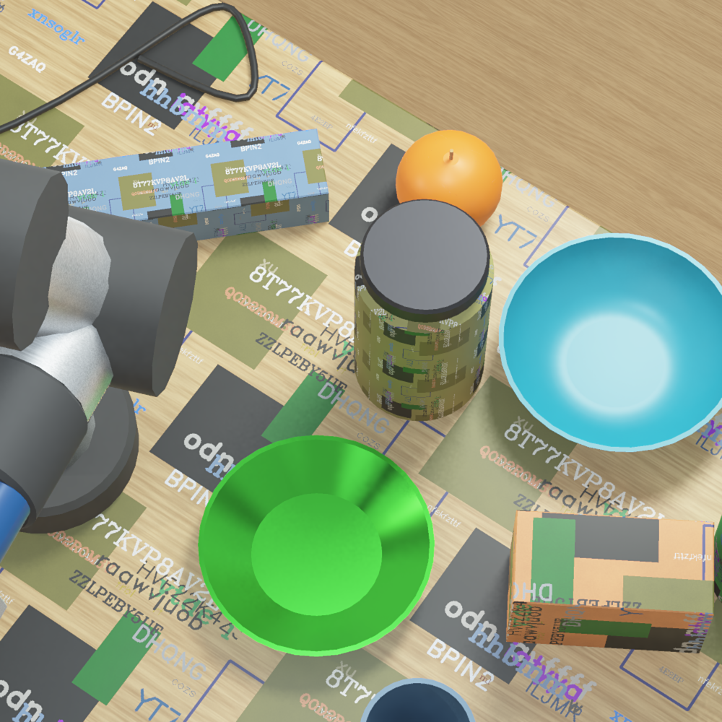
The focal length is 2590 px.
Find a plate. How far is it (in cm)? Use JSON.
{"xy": [316, 545], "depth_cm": 159.9}
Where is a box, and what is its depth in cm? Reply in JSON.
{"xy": [610, 581], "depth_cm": 151.9}
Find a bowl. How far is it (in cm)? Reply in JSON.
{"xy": [616, 342], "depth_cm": 166.0}
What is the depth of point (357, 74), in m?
2.527
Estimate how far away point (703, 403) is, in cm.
162.3
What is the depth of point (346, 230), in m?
1.698
